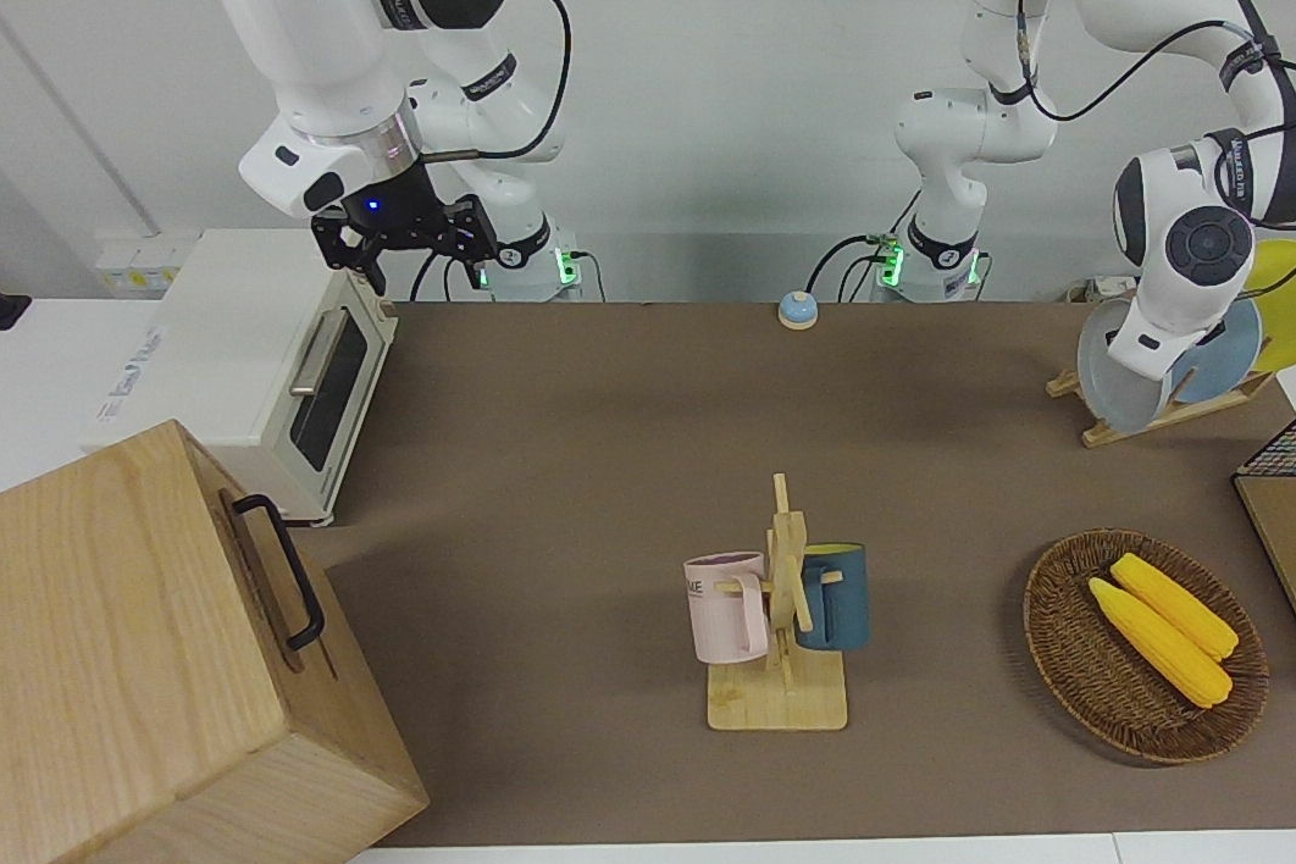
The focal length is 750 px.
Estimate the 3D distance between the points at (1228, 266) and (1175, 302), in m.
0.059
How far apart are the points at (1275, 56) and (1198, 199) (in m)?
0.174
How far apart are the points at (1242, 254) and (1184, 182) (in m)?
0.094
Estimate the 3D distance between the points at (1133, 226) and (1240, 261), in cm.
10.9
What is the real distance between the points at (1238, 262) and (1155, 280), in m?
0.070
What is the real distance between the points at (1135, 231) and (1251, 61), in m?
0.190
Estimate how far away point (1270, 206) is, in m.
0.716
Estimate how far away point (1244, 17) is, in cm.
73.1
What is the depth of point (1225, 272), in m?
0.678
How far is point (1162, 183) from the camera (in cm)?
72.5
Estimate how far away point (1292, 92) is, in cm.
71.1
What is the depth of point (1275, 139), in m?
0.699
